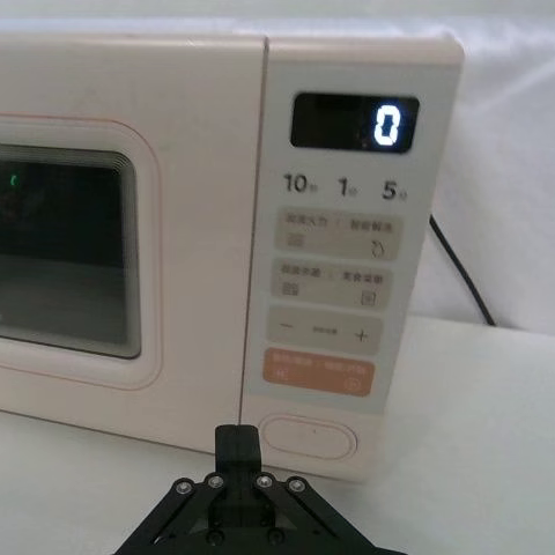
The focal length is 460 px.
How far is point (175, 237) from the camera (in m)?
0.239
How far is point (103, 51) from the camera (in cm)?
21.0
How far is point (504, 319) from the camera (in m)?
0.498
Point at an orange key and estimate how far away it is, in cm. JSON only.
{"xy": [324, 372], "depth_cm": 24.9}
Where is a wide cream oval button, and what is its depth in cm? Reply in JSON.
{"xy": [309, 439], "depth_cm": 26.8}
